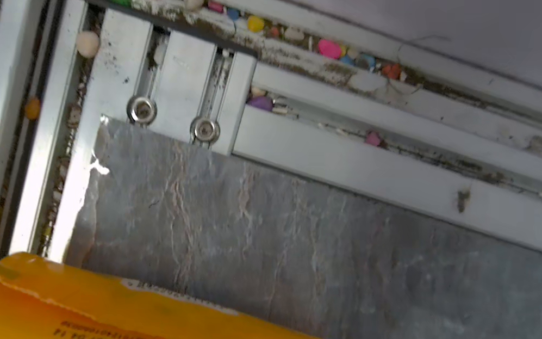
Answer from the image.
Input: 28 cm — is the point at [246, 116] closer than that to the camera?
Output: Yep
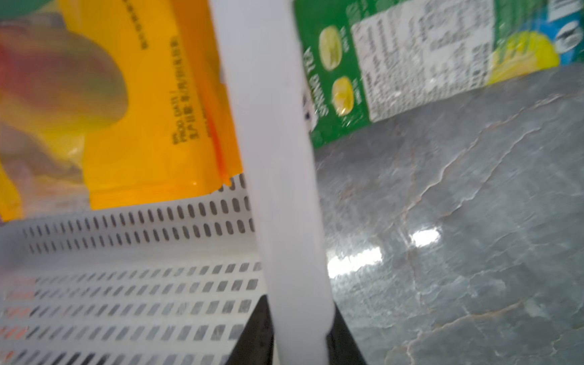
Input: 7.7 cm — is the point at [365, 299] closer than that to the camera?
Output: Nope
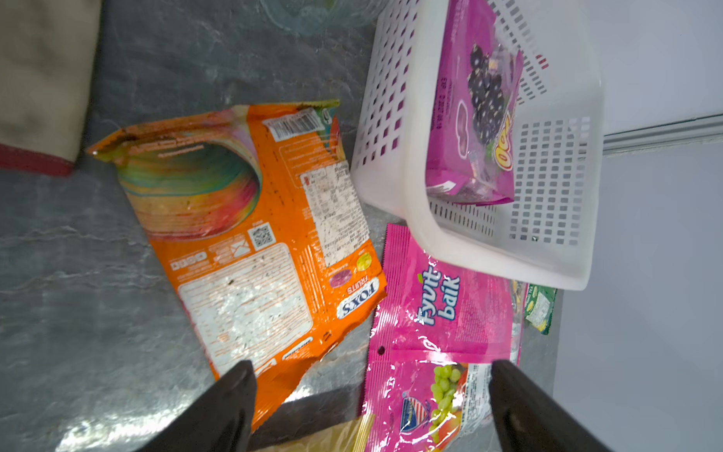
Input: 34 cm — is the point at [200, 79] closer than that to the camera?
Output: Yep
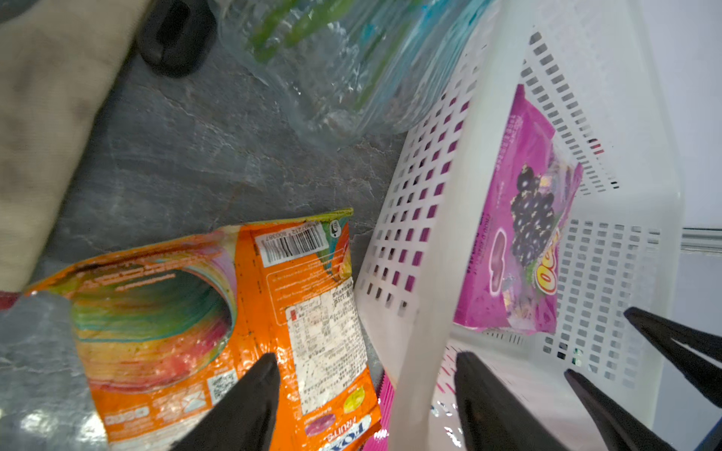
Input: 30 cm — is the orange bag seen at [251, 313] closer than that to the camera?
Output: Yep
